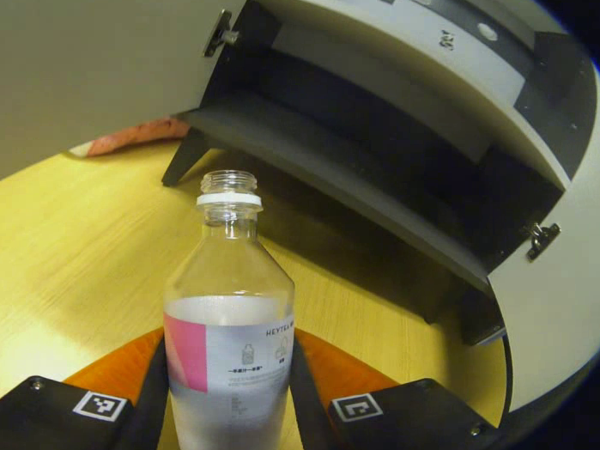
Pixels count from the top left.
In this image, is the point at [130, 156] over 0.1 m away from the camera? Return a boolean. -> true
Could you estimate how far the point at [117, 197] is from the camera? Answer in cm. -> Roughly 21.3 cm.
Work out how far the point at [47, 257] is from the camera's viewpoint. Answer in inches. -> It's 5.4 in away.
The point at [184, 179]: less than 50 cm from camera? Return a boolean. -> true
